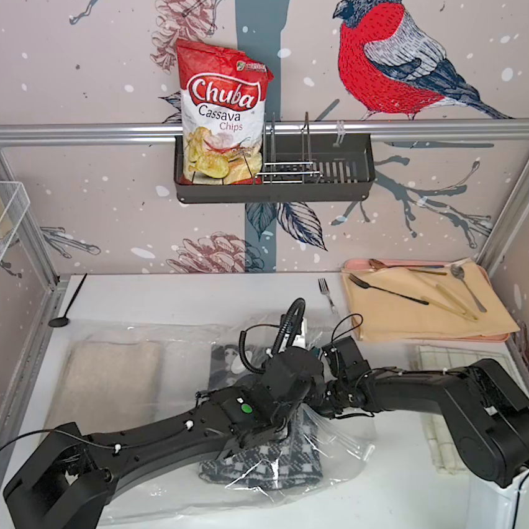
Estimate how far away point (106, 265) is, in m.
1.261
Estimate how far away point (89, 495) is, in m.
0.422
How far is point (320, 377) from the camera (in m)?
0.615
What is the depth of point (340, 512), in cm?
84.4
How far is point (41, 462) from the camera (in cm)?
46.4
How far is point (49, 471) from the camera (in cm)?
45.4
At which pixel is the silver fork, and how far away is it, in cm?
(323, 287), 120.5 cm
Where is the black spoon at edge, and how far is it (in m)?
(61, 321), 1.141 m
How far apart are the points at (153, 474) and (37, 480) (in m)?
0.117
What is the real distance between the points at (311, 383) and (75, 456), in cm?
30.9
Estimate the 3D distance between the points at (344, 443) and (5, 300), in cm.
84.7
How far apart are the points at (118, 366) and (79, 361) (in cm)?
9.3
